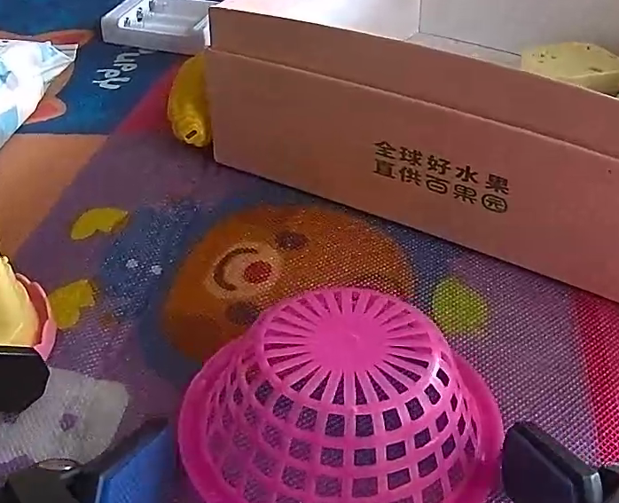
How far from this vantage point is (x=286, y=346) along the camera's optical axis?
127mm

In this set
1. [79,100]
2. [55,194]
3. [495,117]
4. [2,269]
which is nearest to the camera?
[2,269]

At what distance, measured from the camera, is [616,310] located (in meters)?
0.203

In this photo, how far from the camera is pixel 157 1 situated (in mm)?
412

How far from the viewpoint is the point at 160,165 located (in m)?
0.279

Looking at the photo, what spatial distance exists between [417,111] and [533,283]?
0.070m

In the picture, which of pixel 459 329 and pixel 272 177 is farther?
pixel 272 177

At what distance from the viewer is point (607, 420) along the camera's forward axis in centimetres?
16.8

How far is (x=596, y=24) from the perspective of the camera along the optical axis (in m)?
0.333

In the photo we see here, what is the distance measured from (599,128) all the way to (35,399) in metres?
0.178

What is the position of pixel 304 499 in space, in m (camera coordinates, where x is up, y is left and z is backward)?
(-0.046, 0.001, -0.118)

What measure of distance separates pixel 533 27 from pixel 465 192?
19.7 cm

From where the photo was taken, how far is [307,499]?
0.118m

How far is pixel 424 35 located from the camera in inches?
15.39

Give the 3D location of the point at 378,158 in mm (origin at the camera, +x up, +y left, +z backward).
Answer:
(32, -24, -226)

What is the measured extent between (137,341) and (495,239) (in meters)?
0.122

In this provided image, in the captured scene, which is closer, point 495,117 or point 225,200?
point 495,117

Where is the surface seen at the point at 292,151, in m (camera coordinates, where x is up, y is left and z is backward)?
(0.038, 0.007, -0.246)

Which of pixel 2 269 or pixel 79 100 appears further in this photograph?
pixel 79 100

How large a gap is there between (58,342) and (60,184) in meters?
0.098

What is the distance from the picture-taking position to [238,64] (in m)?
0.237

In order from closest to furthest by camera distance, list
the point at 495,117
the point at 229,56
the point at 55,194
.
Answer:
the point at 495,117 → the point at 229,56 → the point at 55,194
